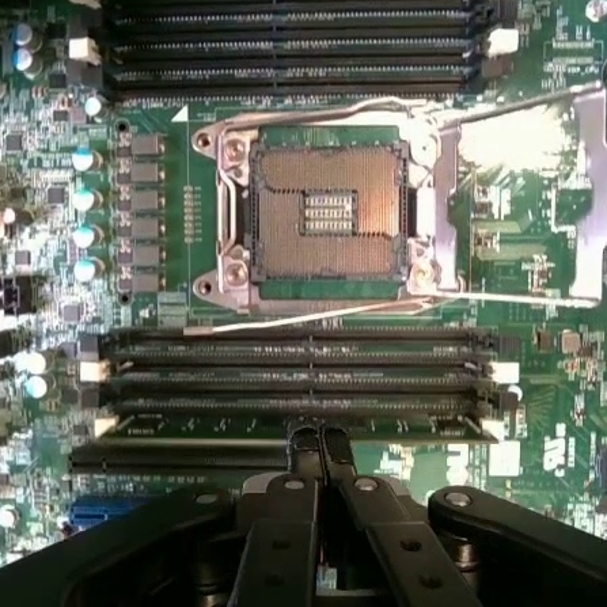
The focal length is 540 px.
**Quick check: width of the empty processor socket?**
about 57 mm

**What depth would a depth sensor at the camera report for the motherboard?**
about 202 mm

